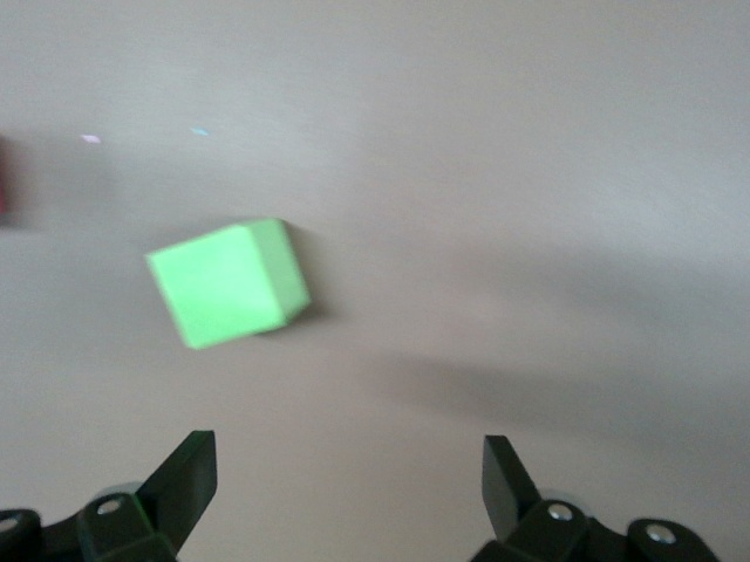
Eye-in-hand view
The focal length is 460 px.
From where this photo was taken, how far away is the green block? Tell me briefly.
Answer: Its depth is about 10.0 inches.
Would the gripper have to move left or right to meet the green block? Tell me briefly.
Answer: Pretty sure it's left.
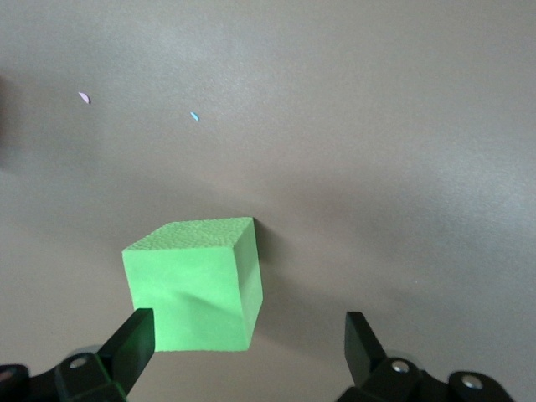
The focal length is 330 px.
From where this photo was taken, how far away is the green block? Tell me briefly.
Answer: Its depth is about 6.5 inches.
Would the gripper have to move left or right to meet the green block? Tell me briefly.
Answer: Pretty sure it's left.
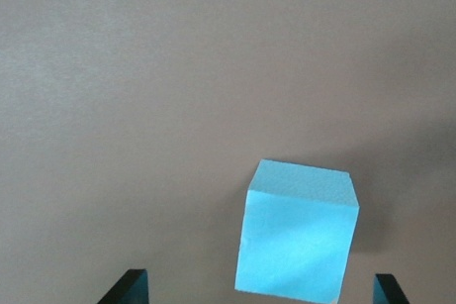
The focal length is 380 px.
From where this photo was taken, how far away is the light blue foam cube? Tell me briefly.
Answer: Its depth is about 7.8 inches.
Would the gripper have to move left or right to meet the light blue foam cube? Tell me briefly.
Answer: Pretty sure it's right.
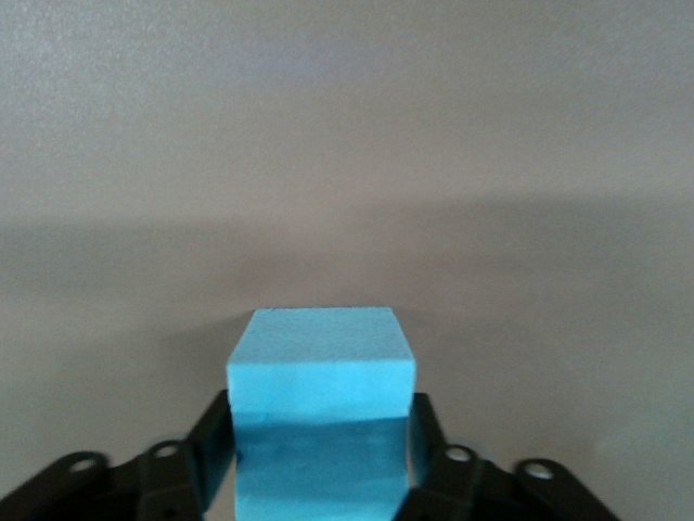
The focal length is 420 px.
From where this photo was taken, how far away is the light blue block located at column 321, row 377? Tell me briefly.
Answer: Its depth is about 5.5 inches.
